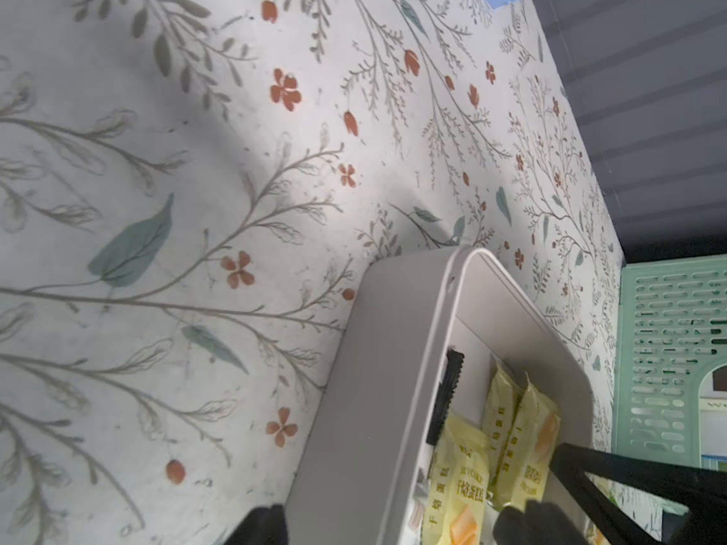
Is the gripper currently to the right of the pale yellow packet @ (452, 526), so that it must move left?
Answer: No.
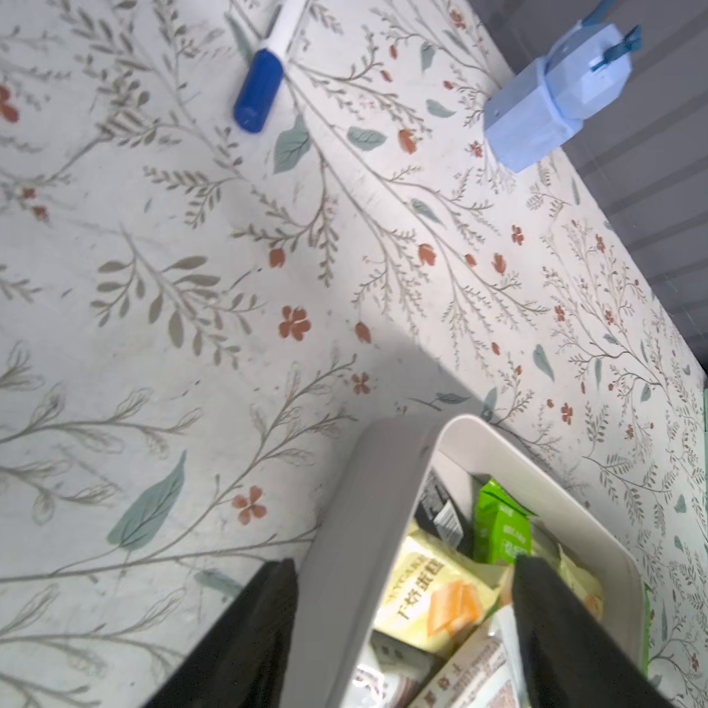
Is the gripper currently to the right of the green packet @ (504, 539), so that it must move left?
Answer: No.
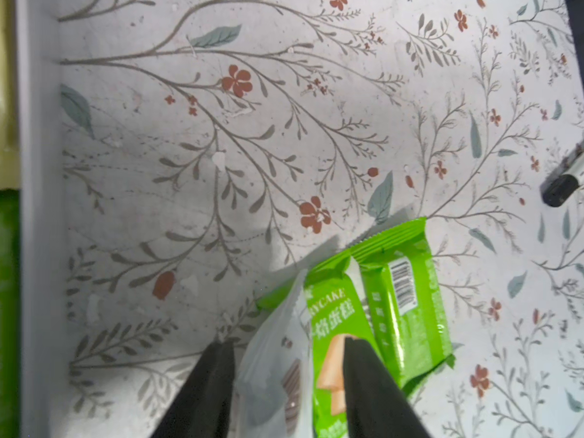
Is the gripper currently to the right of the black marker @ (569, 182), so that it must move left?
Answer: No.
